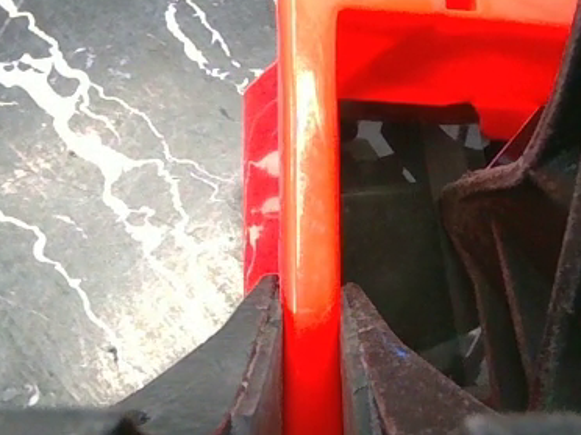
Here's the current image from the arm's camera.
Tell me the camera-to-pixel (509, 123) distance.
It's roughly 18.6 cm from the lens.
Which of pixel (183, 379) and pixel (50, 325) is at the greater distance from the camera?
Pixel (50, 325).
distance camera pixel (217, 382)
That's 8.9 cm.
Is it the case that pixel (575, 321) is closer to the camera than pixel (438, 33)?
yep
